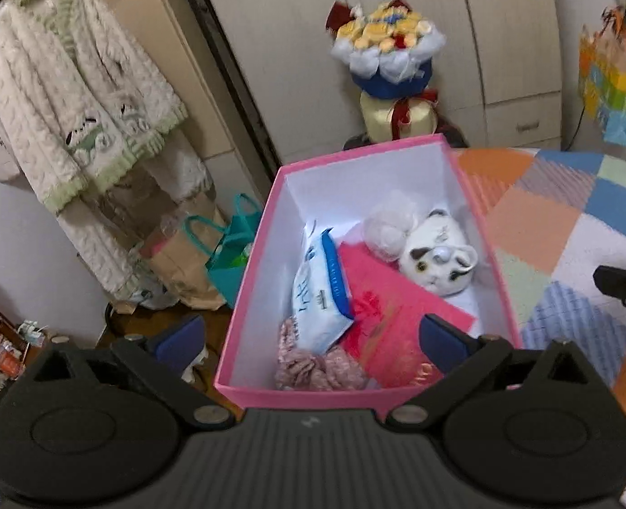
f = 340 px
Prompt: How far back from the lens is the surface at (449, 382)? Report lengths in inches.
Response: Roughly 2.7 inches.

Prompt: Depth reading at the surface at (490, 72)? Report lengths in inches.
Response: Roughly 32.9 inches.

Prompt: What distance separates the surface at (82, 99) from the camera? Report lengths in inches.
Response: Roughly 25.5 inches.

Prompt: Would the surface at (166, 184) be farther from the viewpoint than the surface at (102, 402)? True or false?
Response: True.

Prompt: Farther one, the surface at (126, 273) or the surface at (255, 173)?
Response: The surface at (255, 173).

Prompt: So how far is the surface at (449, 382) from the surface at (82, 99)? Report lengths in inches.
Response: Roughly 37.3 inches.

